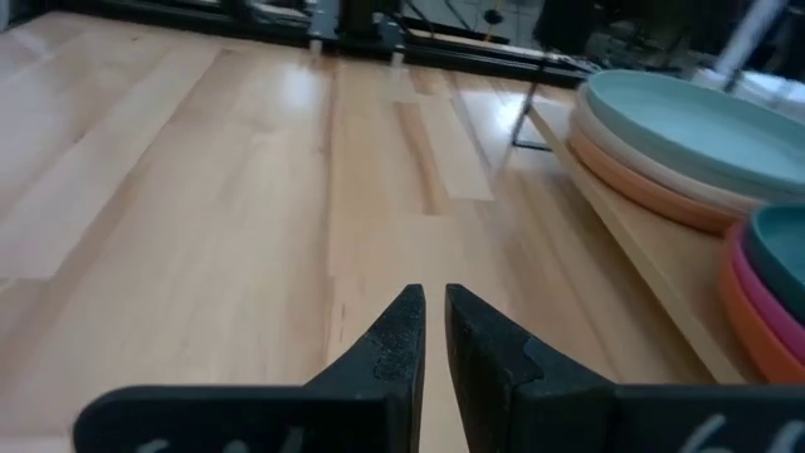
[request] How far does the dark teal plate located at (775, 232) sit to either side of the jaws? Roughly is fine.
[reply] Right: 19 cm
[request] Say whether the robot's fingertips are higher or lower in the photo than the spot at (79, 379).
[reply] Higher
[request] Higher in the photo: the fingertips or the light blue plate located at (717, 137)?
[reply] The light blue plate located at (717, 137)
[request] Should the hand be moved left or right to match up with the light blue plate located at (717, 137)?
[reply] Right
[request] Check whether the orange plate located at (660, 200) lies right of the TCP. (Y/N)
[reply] Y
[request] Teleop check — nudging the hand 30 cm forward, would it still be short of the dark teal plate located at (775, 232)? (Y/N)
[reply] N
